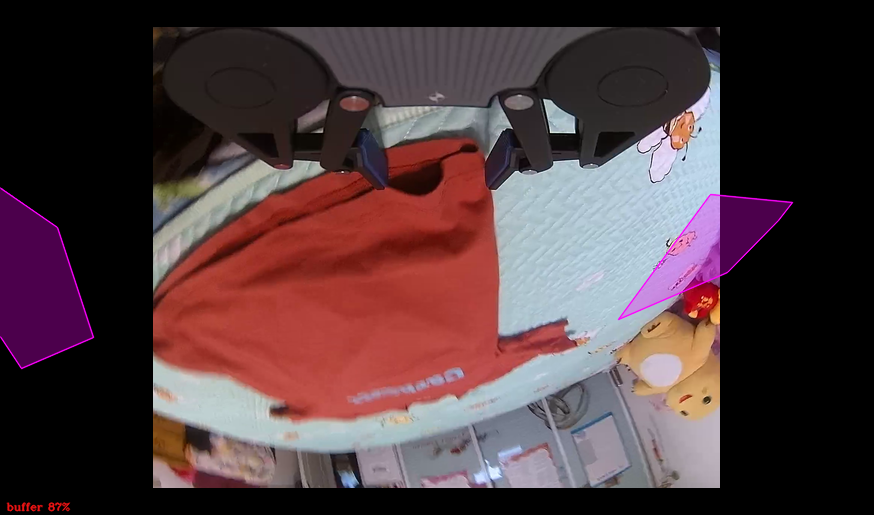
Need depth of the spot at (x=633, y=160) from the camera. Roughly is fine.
Maybe 0.2 meters.
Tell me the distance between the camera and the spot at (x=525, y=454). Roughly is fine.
Its depth is about 1.8 meters.
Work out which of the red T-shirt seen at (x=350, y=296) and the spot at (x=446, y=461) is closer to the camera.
The red T-shirt seen at (x=350, y=296) sits closer.
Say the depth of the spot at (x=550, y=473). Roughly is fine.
The spot at (x=550, y=473) sits about 1.7 meters away.
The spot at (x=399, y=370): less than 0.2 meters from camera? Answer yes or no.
No.
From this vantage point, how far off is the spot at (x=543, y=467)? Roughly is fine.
1.7 meters.
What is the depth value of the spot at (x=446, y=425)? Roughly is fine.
Close to 1.1 meters.
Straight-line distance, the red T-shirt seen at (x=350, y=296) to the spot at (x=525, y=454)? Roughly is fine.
About 2.4 meters.
